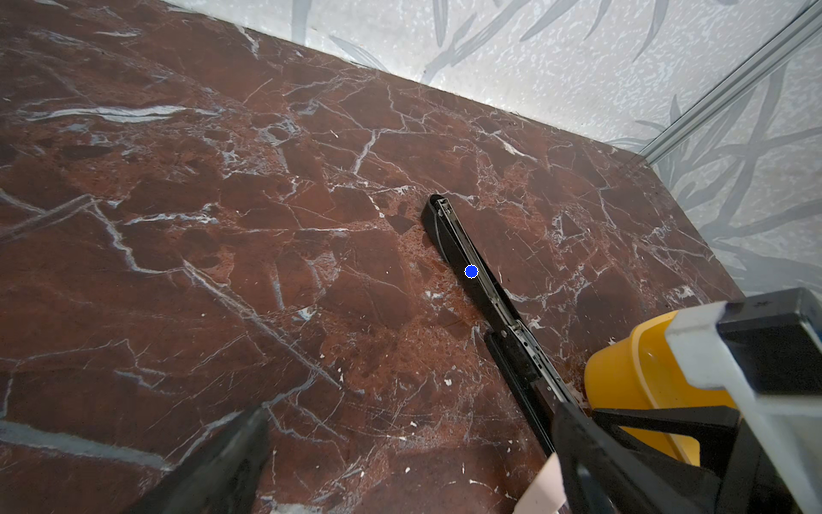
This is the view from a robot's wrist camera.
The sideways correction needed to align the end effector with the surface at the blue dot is 6 centimetres right.
